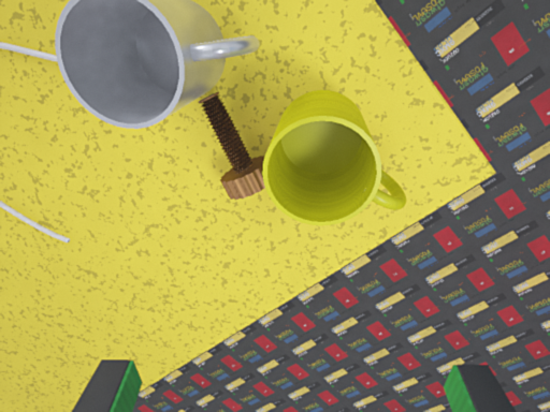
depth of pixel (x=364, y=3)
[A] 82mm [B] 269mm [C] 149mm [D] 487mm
[B]
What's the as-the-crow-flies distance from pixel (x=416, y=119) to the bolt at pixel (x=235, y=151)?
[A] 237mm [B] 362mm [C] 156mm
[C]
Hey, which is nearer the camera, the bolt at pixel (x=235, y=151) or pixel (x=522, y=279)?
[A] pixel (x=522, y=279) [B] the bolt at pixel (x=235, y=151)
[B]
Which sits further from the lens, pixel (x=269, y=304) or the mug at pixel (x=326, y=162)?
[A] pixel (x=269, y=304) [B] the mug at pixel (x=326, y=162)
[A]
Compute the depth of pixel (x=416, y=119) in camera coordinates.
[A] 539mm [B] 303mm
[B]
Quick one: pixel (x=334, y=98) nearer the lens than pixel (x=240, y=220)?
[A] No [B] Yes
[B]
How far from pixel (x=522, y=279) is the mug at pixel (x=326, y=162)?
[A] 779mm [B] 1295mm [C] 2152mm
[B]
